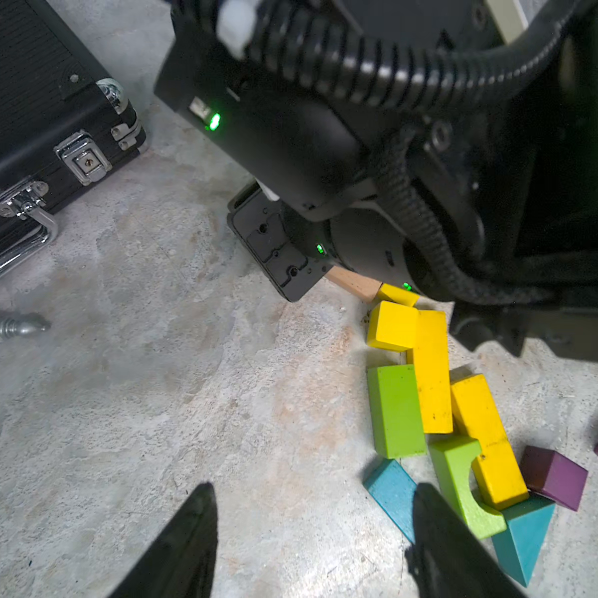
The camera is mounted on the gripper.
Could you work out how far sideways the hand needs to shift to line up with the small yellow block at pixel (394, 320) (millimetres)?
62 millimeters to the right
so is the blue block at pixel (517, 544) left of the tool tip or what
nope
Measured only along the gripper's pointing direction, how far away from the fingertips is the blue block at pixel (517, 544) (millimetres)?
73 millimeters
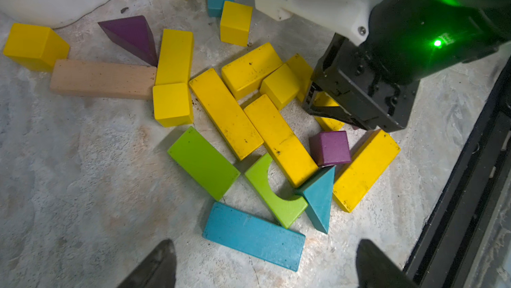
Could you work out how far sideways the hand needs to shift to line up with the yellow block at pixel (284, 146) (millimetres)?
19 millimeters to the right
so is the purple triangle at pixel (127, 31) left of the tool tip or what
yep
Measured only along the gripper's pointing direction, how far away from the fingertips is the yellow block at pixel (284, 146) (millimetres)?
128 millimeters
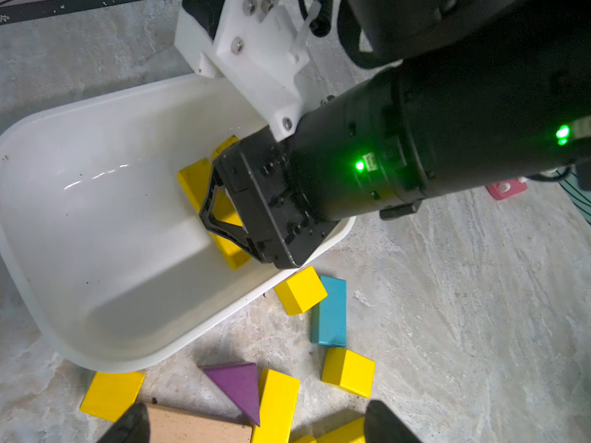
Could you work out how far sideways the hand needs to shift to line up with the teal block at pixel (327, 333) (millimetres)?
64 millimeters to the right
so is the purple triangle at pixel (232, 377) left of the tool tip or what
yep
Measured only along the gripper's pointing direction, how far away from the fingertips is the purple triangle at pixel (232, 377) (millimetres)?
83 millimeters
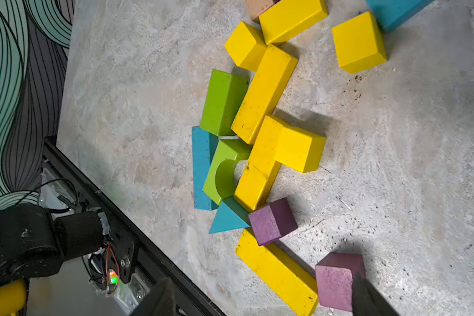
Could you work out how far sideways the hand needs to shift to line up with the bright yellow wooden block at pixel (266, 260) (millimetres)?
9 millimeters to the right
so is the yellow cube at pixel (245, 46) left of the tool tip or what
yep
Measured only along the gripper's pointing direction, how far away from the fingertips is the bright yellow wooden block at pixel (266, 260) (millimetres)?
123 millimeters
